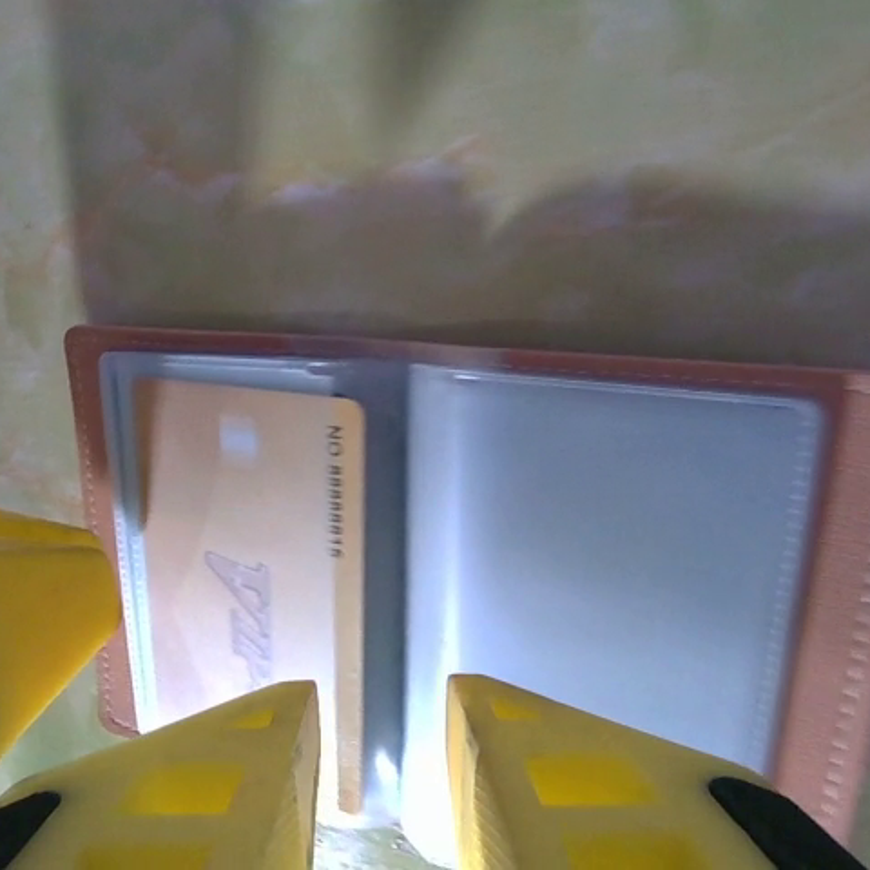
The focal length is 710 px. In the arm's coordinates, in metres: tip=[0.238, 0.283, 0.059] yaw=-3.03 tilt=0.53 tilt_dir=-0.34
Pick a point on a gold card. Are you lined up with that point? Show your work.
Gold card: at (249, 472)
Where the gripper would land: (472, 609)
Offset right in the image ≈ -0.045 m
Offset up in the image ≈ 0.021 m
Image right, in the arm's axes = (cos(yaw), sin(yaw)) = (cos(-3.03), sin(-3.03)) = (-0.994, -0.111)
Image up, in the arm's axes = (-sin(yaw), cos(yaw)) = (0.111, -0.994)
Move = offset right · image right + offset up · image up = -0.045 · (-0.994, -0.111) + 0.021 · (0.111, -0.994) = (0.047, -0.016) m
New position = tip + move = (0.238, 0.283) + (0.047, -0.016) = (0.285, 0.267) m
Length of the move = √(0.047² + (-0.016)²) = 0.050 m
Lined up (within 0.02 m)? 0.050 ≥ 0.02, so no
